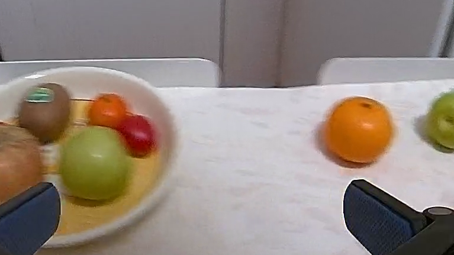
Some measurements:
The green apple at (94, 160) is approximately 5 cm in width.
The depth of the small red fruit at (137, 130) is 35 cm.
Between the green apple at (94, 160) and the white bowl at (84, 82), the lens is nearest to the green apple.
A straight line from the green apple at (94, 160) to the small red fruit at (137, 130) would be 6 cm long.
